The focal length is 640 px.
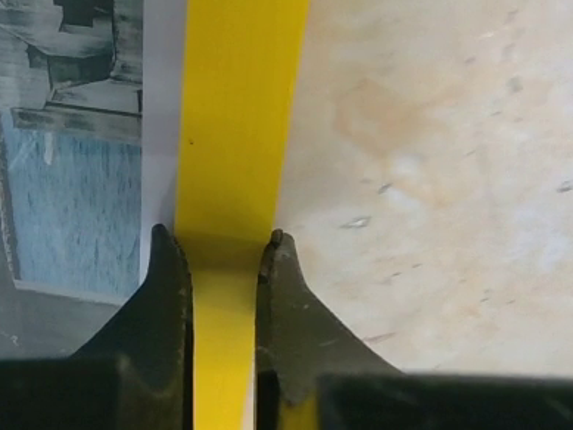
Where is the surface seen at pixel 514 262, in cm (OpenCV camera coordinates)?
(5.4, 1.1, 15.8)

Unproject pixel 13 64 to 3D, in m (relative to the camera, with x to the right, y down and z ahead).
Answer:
(-0.056, -0.031, 0.125)

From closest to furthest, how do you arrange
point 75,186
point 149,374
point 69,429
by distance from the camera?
1. point 69,429
2. point 149,374
3. point 75,186

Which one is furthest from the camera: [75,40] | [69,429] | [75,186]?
[75,186]

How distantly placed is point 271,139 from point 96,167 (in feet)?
0.139

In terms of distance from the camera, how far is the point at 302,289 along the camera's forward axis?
113 millimetres

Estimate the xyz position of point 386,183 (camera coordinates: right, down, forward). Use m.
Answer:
(0.022, -0.007, 0.147)

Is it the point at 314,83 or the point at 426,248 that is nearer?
the point at 314,83

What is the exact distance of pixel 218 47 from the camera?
0.113 meters

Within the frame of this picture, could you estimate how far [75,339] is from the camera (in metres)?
0.171

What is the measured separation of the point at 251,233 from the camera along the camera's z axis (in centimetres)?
13.5

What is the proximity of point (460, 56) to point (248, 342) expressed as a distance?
3.10 inches

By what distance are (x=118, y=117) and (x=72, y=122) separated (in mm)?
10

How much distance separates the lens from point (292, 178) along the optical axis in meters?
0.148

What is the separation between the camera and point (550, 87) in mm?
131

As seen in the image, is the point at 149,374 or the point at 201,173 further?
the point at 201,173

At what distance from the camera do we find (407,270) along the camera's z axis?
16.2cm

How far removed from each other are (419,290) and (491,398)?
0.433ft

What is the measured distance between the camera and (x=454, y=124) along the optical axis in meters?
0.137

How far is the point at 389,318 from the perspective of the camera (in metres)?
0.172

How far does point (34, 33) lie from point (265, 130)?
0.050 metres

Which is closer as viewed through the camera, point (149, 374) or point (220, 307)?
point (149, 374)
